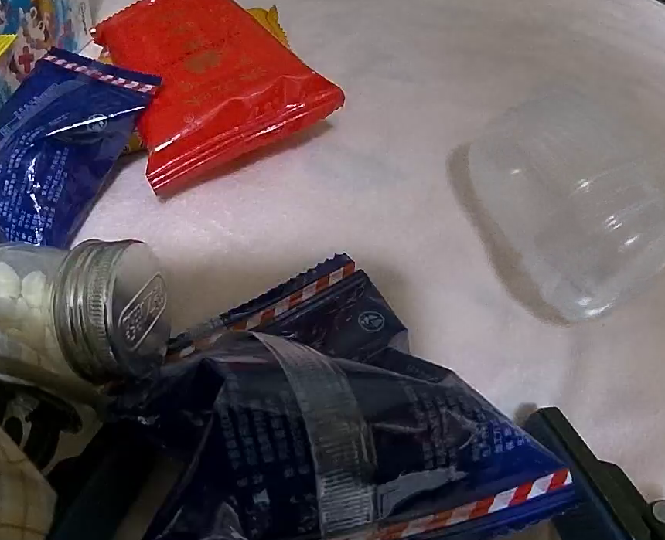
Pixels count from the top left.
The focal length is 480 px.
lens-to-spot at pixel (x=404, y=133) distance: 21.1 centimetres.
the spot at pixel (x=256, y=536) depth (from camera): 6.9 centimetres.
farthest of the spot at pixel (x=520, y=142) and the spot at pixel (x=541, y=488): The spot at pixel (x=520, y=142).
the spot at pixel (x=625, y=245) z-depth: 17.7 centimetres.
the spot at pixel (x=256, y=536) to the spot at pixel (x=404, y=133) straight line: 18.2 centimetres.
